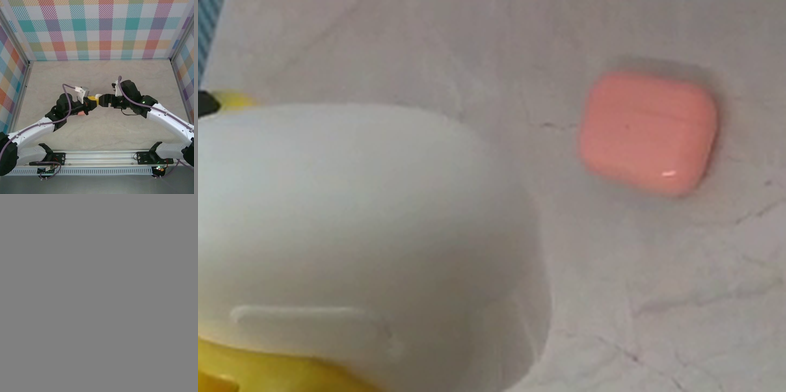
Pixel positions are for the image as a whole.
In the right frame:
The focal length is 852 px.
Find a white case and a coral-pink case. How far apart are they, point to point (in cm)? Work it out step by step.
White case: at (341, 252), depth ≈ 8.4 cm
Coral-pink case: at (646, 126), depth ≈ 33.0 cm
Offset in the image plane ≈ 6.4 cm
Depth offset = 33.0 - 8.4 = 24.6 cm
Straight-line distance = sqrt(offset in the image plane^2 + depth offset^2) = sqrt(6.4^2 + 24.6^2) = 25.4 cm
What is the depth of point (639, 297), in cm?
34.5
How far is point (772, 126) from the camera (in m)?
0.318
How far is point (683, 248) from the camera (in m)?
0.335
